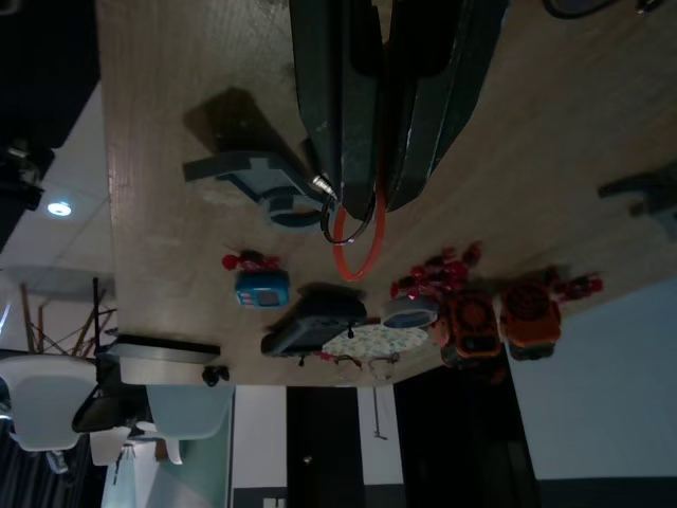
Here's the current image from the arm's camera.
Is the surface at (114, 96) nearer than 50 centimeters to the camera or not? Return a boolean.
True
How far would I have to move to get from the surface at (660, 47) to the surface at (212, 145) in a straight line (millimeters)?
Around 287 millimeters.
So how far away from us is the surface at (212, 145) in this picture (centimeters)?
Around 29 centimeters.
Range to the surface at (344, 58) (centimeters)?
Around 6 centimeters.
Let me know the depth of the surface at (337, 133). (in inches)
Around 3 inches.
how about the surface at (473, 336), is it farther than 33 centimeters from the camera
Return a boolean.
True
